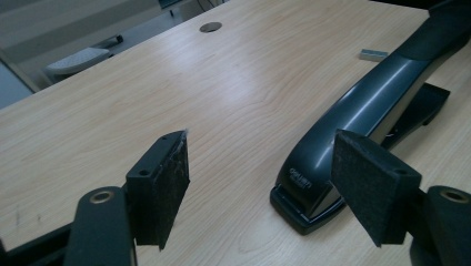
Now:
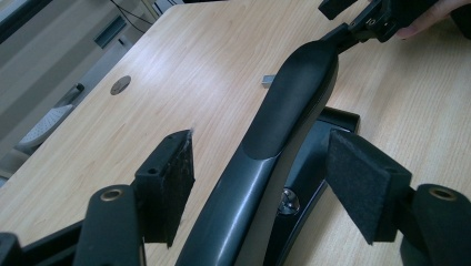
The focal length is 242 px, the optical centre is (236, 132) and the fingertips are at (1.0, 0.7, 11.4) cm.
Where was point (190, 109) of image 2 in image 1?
[284, 58]
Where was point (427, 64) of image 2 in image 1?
out of view
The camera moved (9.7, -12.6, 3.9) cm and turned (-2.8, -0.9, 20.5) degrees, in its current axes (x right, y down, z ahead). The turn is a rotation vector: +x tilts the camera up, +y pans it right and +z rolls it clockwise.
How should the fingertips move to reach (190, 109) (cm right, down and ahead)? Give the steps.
Match in image 1: (284, 58)
Lens distortion: small
Without the rotation = (284, 58) rotated by (2.8, 0.9, -20.5) degrees = (257, 32)
Shift in y = 32 − 109 = -77 px
Pixels from centre = 32 − 132 = -100 px
Depth = (focal length × move down − pixels from centre × move ahead) / shift = (242 × (-12.6) − (-100) × 3.9) / (-77) = (-3049.2 − (-390)) / (-77) = -2659.2 / (-77) = 34.5 cm
Right of the camera = (x − centre x) × depth / focal length = (190 − 236) × 34.5 / 242 = -6.6 cm
Down from the camera = (y − centre y) × depth / focal length = (109 − 132) × 34.5 / 242 = -3.3 cm
Offset = (right, down, depth) − fingertips = (-6.6, -3.3, 34.5) − (1.0, 0.7, 11.4) = (-7.6, -4.0, 23.1) cm
Between the fingers? no
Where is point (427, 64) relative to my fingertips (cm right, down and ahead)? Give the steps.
Match in image 1: out of view, so can't triangulate
Depth ≈ 23.1 cm
Right of the camera ≈ 18.5 cm
Down from the camera ≈ -6.6 cm
Offset = (right, down, depth) − fingertips = (18.5, -6.6, 23.1) − (1.0, 0.7, 11.4) = (17.5, -7.3, 11.7) cm
Between the fingers? no
